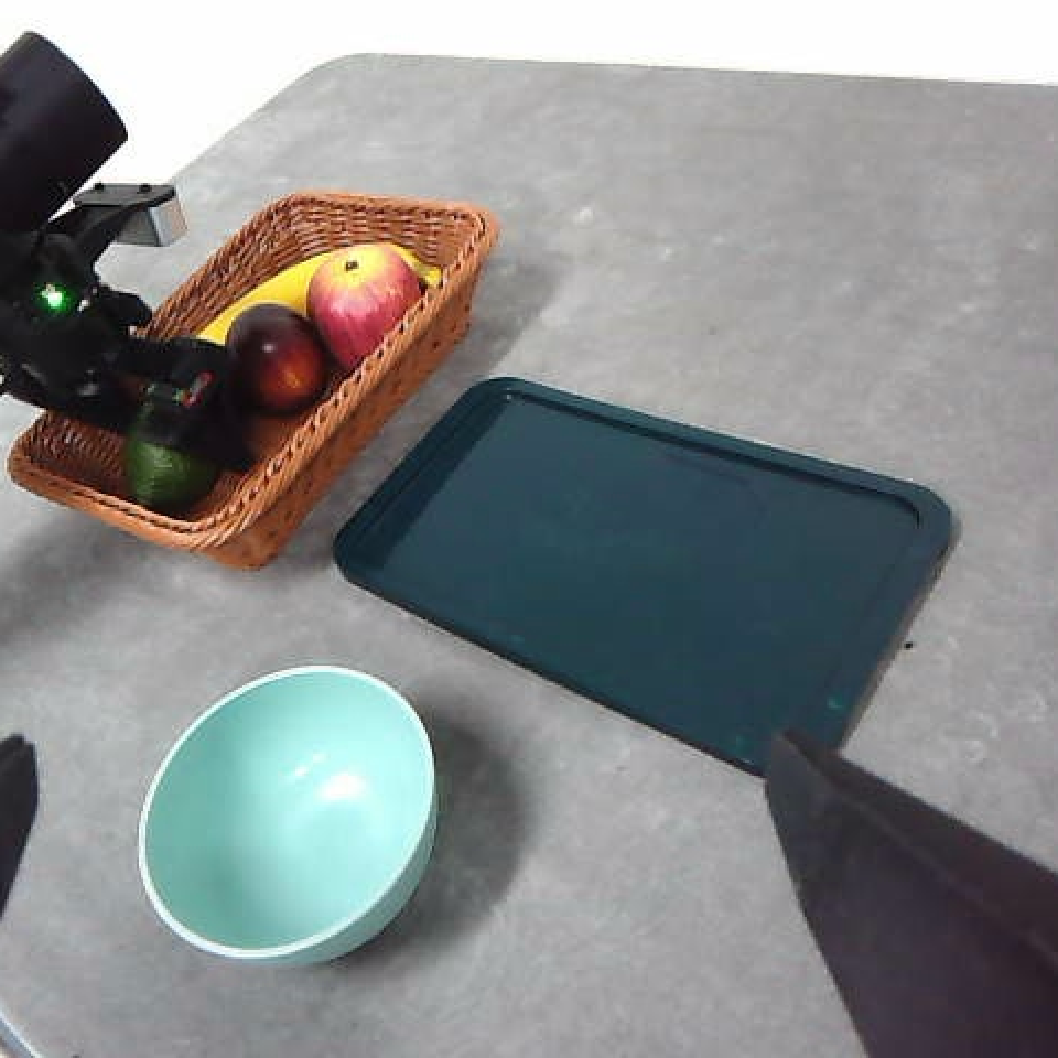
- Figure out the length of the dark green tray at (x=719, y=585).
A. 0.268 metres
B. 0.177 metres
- A.
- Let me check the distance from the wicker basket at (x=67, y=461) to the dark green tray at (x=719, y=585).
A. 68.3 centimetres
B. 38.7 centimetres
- B.
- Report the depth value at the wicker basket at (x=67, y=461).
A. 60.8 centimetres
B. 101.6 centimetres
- A.
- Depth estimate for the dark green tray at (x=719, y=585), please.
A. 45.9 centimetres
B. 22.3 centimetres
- A.
